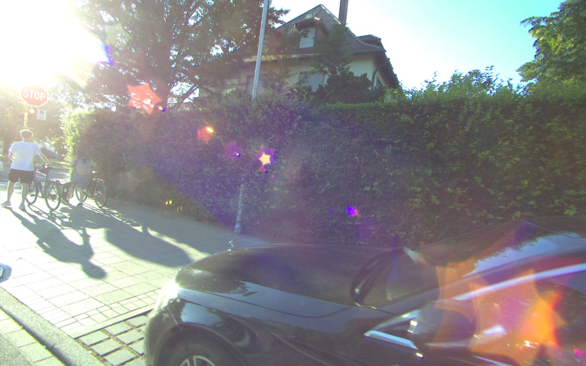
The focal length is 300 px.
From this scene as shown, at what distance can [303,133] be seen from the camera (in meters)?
6.25

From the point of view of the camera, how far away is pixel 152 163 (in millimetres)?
8712

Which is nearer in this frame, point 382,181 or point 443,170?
point 443,170

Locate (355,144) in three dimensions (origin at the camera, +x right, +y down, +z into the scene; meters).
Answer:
(1.13, -0.83, 5.54)

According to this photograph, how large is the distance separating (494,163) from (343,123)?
8.86ft

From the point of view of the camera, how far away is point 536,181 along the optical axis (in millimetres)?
4208

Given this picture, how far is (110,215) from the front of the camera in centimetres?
768

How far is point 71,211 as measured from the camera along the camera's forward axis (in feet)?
25.2

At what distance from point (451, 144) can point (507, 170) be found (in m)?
0.81

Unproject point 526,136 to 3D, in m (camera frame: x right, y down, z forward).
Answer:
(3.22, -0.74, 4.18)

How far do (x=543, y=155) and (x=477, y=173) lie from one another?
786mm

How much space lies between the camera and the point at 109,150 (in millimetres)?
9583

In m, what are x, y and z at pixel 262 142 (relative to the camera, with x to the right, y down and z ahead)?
(-0.72, -1.04, 6.71)

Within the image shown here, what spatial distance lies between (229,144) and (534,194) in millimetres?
5805

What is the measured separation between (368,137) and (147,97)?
34.9 feet

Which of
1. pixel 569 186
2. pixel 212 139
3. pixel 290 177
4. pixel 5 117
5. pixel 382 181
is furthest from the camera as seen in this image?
pixel 5 117

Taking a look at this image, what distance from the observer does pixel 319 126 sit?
7470 millimetres

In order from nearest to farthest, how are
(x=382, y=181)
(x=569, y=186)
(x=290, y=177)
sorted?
(x=569, y=186)
(x=382, y=181)
(x=290, y=177)

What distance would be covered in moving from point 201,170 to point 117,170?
3.87 meters

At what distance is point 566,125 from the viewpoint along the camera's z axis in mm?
3982

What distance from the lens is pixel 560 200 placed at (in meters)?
4.06

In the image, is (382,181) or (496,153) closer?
(496,153)

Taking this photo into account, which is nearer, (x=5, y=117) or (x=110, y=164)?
(x=110, y=164)
